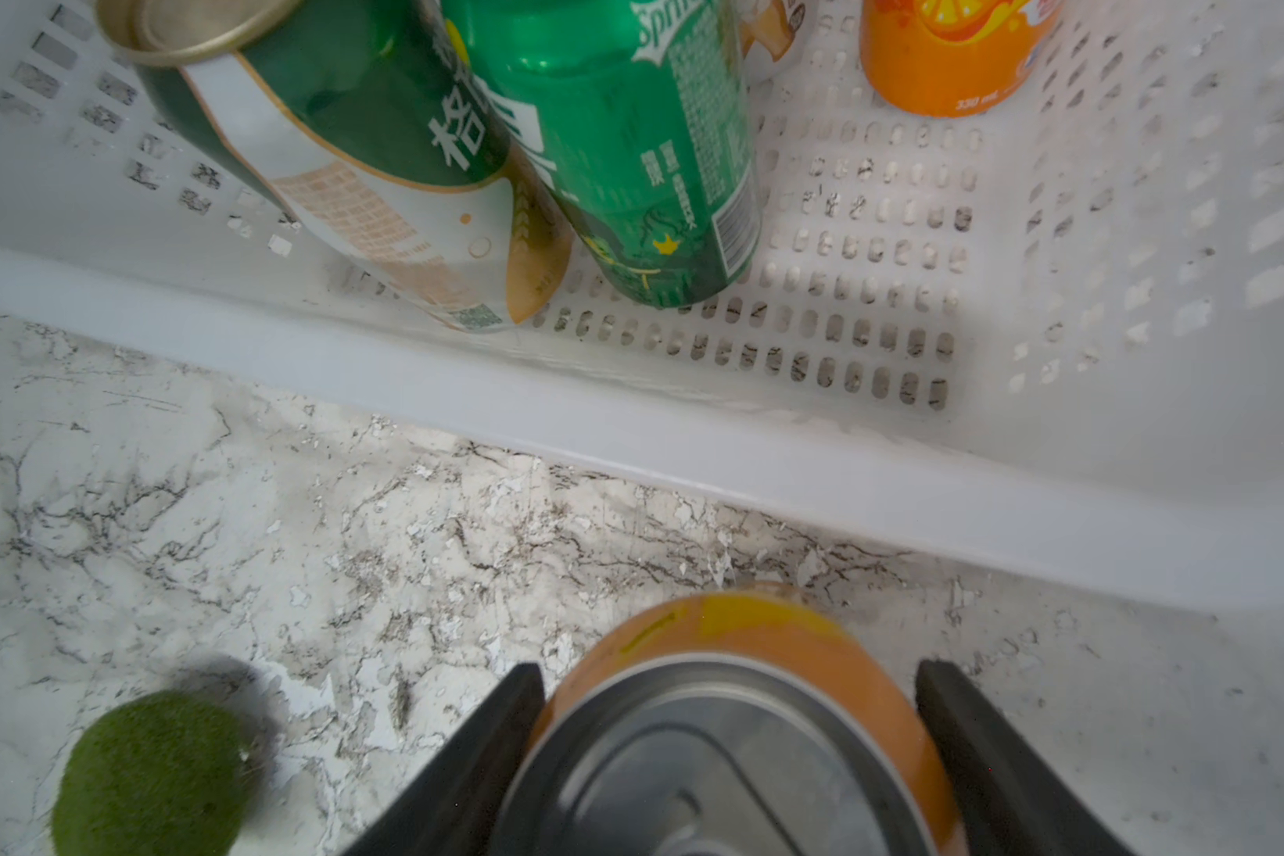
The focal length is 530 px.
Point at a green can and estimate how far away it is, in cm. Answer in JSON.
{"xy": [593, 26], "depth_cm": 9.6}
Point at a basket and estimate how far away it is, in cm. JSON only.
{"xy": [1187, 202], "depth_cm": 11.1}
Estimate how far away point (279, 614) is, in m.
0.199
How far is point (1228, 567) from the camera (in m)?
0.067
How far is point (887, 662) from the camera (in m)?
0.163
